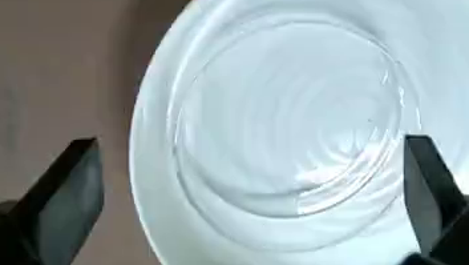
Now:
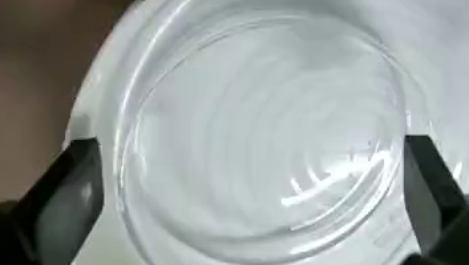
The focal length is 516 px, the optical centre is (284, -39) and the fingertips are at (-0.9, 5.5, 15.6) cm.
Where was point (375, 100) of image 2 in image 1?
[374, 86]
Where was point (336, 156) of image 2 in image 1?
[343, 132]
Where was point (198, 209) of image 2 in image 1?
[233, 171]
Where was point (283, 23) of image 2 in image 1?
[302, 23]
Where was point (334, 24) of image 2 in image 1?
[342, 25]
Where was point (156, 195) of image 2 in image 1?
[199, 158]
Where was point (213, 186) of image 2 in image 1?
[244, 153]
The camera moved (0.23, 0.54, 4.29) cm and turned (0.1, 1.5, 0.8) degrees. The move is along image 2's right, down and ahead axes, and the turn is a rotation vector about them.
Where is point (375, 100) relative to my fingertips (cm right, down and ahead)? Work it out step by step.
In image 1: (374, 86)
Lens distortion: small
Corrected for the turn = (374, 86) rotated by (-0.1, -1.5, -0.8) degrees = (362, 85)
Disparity in y = 85 - 100 = -15 px
Pixels from centre = 85 - (-39) = 124 px
Depth = (focal length * move down - pixels from centre * move ahead) / disparity = (516 * 0.54 - 124 * 4.29) / (-15) = (278.64 - 531.96) / (-15) = -253.32 / (-15) = 16.9 cm
Right of the camera = (x - centre x) * depth / focal length = (375 - 284) * 16.9 / 516 = 3.0 cm
Down from the camera = (y - centre y) * depth / focal length = (100 - (-39)) * 16.9 / 516 = 4.6 cm
From the fingertips = (right, down, depth) - fingertips = (3.0, 4.6, 16.9) - (-0.9, 5.5, 15.6) = (3.9, -0.9, 1.3) cm
Between the fingers? maybe
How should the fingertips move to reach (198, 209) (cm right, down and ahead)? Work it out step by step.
In image 1: (233, 171)
Lens distortion: small
Corrected for the turn = (233, 171) rotated by (-0.1, -1.5, -0.8) degrees = (222, 173)
Disparity in y = 173 - 209 = -36 px
Pixels from centre = 173 - (-39) = 212 px
Depth = (focal length * move down - pixels from centre * move ahead) / disparity = (516 * 0.54 - 212 * 4.29) / (-36) = (278.64 - 909.48) / (-36) = -630.84 / (-36) = 17.5 cm
Right of the camera = (x - centre x) * depth / focal length = (198 - 284) * 17.5 / 516 = -2.9 cm
Down from the camera = (y - centre y) * depth / focal length = (209 - (-39)) * 17.5 / 516 = 8.4 cm
From the fingertips = (right, down, depth) - fingertips = (-2.9, 8.4, 17.5) - (-0.9, 5.5, 15.6) = (-2.0, 2.9, 1.9) cm
Between the fingers? no
